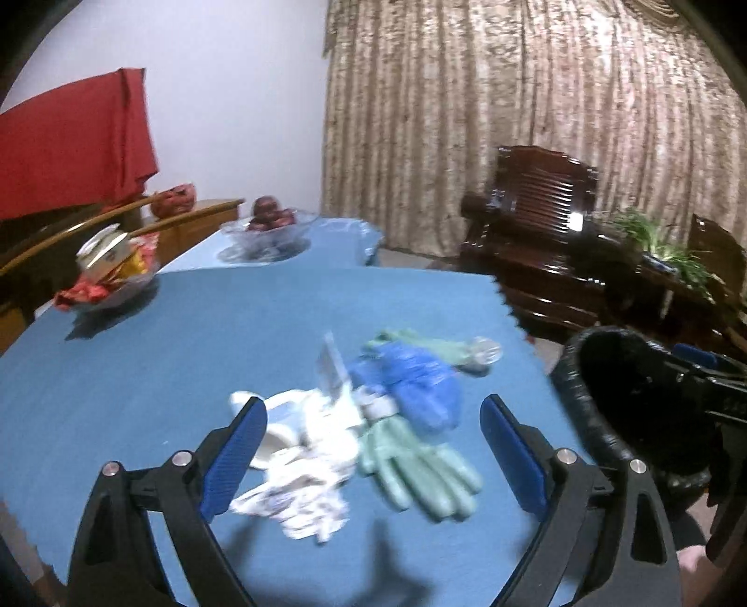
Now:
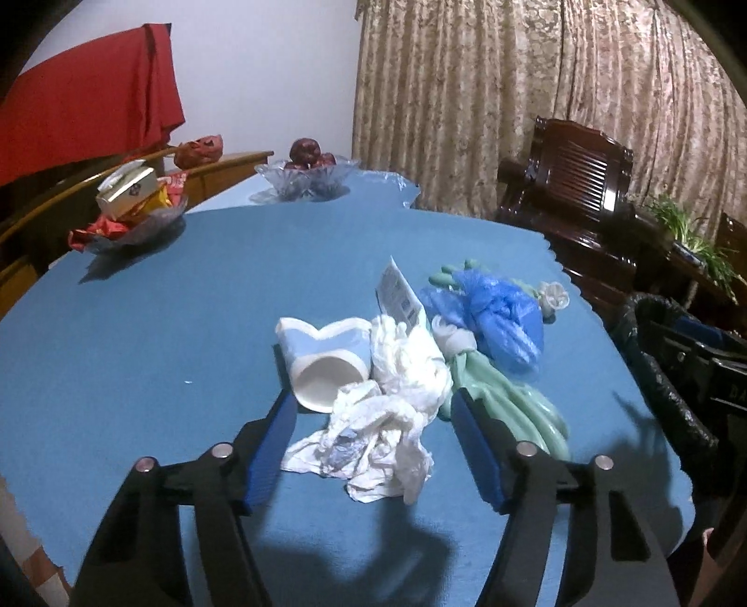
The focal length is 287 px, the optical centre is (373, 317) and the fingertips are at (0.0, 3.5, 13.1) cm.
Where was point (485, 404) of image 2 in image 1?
[396, 463]
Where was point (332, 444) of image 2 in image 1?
[268, 495]
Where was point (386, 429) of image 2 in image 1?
[309, 485]
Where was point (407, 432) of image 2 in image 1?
[324, 487]
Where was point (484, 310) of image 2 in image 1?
[400, 381]
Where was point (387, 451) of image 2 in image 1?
[310, 500]
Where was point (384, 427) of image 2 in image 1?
[308, 483]
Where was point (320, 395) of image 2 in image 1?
[264, 456]
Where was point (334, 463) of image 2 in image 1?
[271, 508]
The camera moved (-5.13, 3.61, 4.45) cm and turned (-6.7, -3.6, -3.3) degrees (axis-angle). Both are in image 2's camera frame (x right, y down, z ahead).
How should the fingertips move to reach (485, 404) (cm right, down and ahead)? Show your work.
Same point in image 1: (396, 463)
Lens distortion: too large to triangulate
Estimated depth ≈ 18.2 cm
Right of the camera ≈ 7.8 cm
Down from the camera ≈ 6.0 cm
Offset = (right, down, depth) - fingertips = (7.8, 6.0, 18.2) - (0.0, 3.5, 13.1) = (7.8, 2.5, 5.1) cm
Between the fingers? no
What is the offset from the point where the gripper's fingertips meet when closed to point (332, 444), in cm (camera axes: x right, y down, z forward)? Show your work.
Same point in image 1: (268, 495)
Lens distortion: too large to triangulate
Estimated depth ≈ 14.7 cm
Right of the camera ≈ -2.3 cm
Down from the camera ≈ 7.1 cm
Offset = (right, down, depth) - fingertips = (-2.3, 7.1, 14.7) - (0.0, 3.5, 13.1) = (-2.3, 3.6, 1.6) cm
Between the fingers? no
